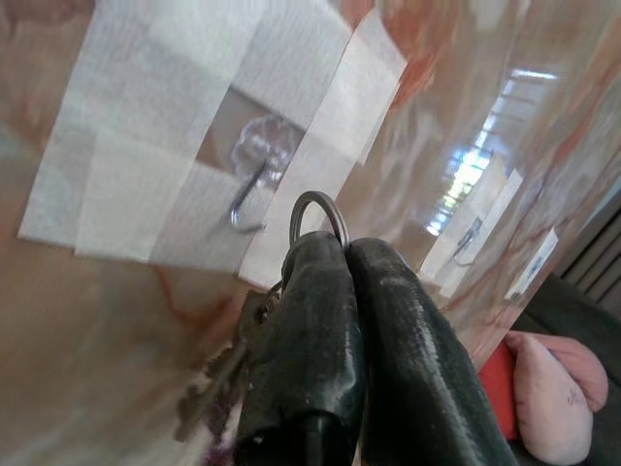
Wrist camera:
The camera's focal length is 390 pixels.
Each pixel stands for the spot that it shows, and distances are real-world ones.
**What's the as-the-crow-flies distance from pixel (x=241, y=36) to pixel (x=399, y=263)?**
Looks like 0.064 m.

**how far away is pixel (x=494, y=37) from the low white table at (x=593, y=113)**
I can't answer that: there isn't a low white table in the photo.

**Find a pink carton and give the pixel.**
I can't spot any pink carton.

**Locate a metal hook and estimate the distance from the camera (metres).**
(x=237, y=210), 0.120 m

